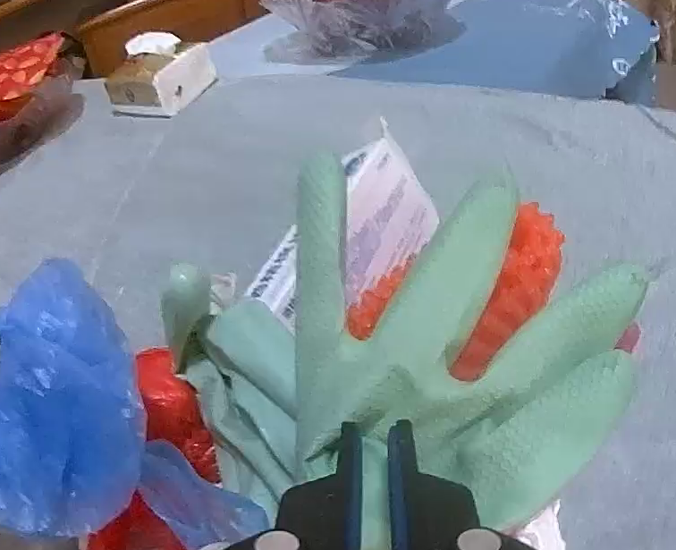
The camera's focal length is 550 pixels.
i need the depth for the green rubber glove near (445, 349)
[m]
0.132 meters
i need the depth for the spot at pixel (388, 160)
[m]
0.242 meters
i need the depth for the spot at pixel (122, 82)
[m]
0.585 meters
